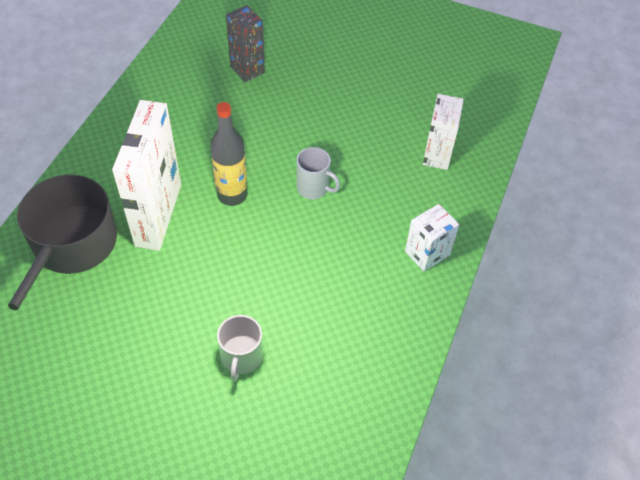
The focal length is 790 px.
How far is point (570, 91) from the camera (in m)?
3.13
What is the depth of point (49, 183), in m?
1.82
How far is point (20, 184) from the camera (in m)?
2.79
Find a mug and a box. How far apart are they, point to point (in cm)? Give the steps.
Mug: at (240, 341), depth ≈ 171.6 cm
Box: at (431, 237), depth ≈ 173.7 cm
Offset in the image plane ≈ 47.2 cm
Depth offset = 173.7 - 171.6 = 2.1 cm
Total distance = √(offset in the image plane² + depth offset²) = √(47.2² + 2.1²) = 47.2 cm
